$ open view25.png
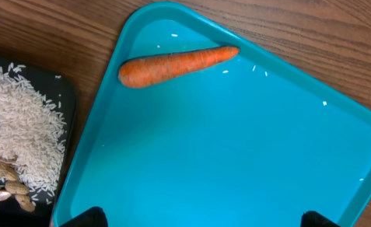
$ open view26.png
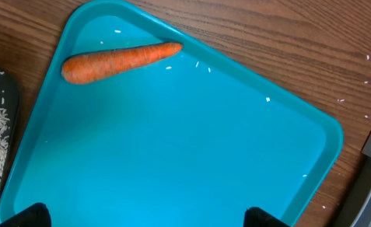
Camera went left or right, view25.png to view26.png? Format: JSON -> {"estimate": "right"}
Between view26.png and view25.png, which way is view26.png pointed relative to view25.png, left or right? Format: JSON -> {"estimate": "right"}
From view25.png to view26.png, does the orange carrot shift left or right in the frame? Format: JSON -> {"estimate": "left"}
